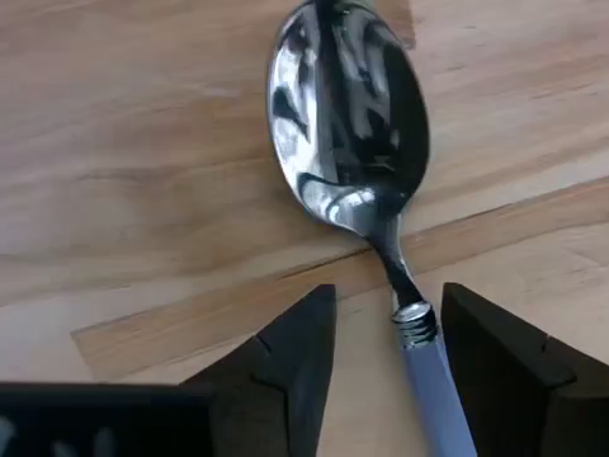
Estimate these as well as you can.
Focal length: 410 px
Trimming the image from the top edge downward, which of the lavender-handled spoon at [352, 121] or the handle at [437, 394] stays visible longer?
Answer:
The handle
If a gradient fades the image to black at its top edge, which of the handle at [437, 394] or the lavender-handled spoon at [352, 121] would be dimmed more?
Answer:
The lavender-handled spoon
